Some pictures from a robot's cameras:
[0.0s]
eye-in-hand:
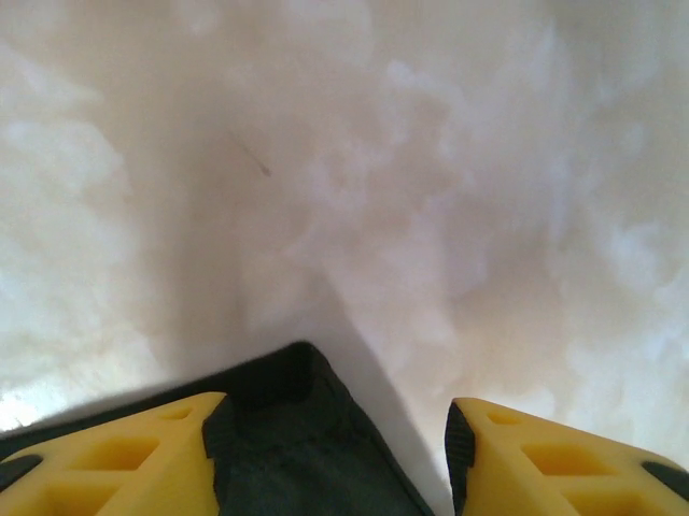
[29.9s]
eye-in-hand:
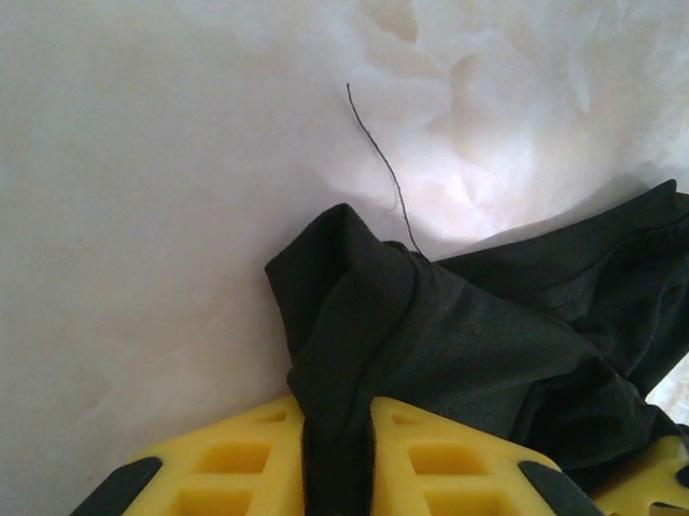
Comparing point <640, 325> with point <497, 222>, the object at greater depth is point <640, 325>.
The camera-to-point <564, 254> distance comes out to 5.0 in.
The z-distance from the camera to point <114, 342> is 2.6 in.
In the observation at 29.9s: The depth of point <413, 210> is 3.7 in.
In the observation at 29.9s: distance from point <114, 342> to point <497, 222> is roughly 3.7 in
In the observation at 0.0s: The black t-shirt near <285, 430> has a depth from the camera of 4.2 in.
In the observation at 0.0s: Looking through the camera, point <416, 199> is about 4.1 in away.
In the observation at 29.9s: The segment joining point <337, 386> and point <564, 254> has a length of 3.5 in.
